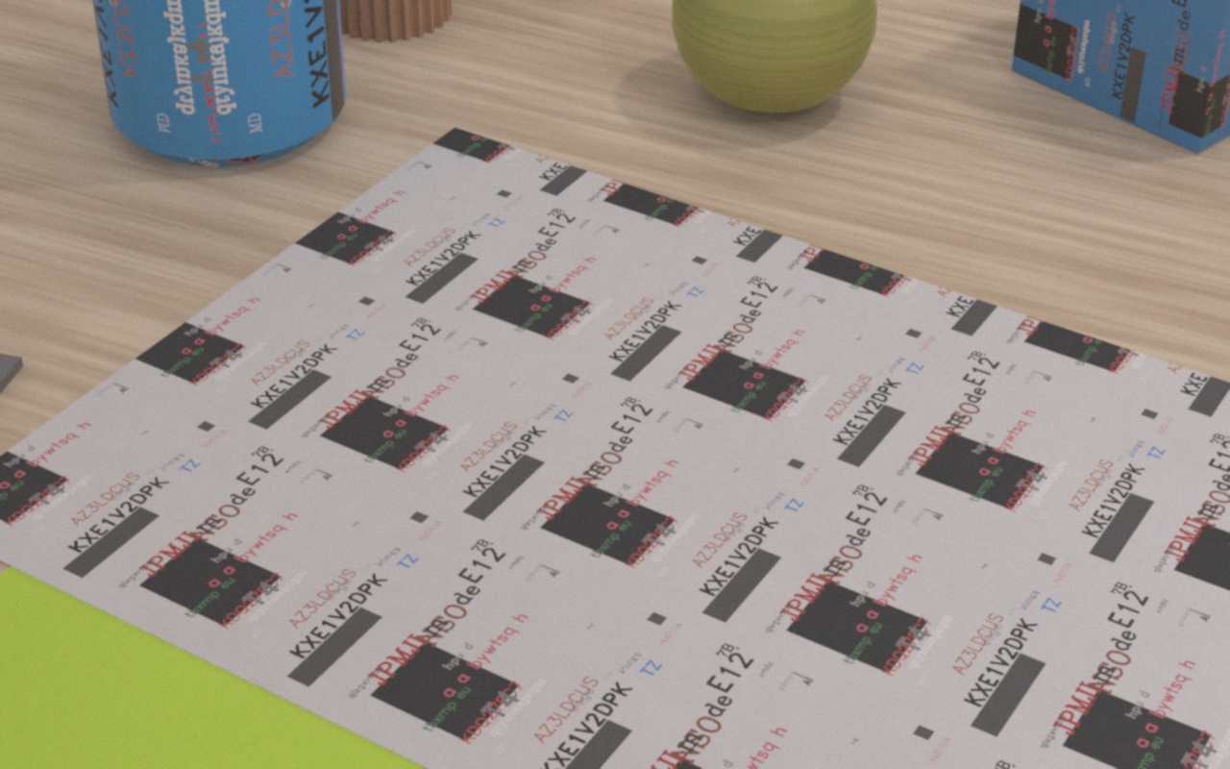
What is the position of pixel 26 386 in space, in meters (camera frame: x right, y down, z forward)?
(-0.144, 0.001, 0.530)

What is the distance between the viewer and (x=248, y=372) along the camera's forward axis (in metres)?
0.534

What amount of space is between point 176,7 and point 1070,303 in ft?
0.817

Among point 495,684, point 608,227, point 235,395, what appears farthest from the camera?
point 608,227

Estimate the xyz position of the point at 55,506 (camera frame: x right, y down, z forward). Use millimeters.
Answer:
(-127, 28, 492)

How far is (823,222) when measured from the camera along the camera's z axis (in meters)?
0.592

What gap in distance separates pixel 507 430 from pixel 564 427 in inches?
0.53

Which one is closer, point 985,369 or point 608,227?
point 985,369

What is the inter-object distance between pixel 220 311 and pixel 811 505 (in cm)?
16.5

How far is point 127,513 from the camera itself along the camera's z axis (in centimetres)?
49.0

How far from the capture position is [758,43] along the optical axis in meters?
0.607

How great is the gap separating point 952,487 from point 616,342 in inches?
3.80

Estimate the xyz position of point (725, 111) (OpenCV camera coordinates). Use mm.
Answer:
(33, -81, 642)

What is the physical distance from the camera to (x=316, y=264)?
22.56 inches

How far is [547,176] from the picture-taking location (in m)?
0.610

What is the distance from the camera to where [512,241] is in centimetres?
58.3

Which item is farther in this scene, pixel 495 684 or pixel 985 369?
pixel 985 369

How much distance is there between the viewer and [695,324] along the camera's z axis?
55.2 centimetres

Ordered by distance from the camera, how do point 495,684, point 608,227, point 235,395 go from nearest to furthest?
point 495,684 → point 235,395 → point 608,227

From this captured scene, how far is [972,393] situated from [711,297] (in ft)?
0.245

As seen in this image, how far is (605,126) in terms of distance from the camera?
63.4cm

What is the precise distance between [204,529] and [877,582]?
151 mm

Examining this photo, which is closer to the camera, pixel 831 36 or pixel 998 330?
pixel 998 330
